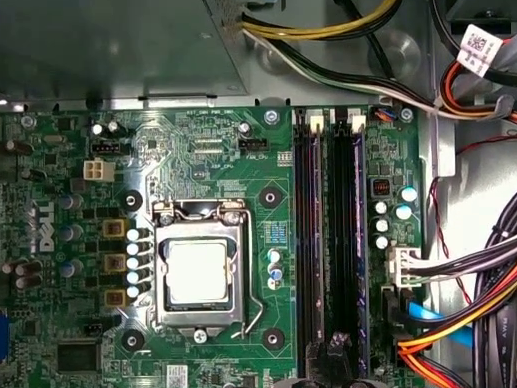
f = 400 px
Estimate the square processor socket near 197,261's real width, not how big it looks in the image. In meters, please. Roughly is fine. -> 0.03
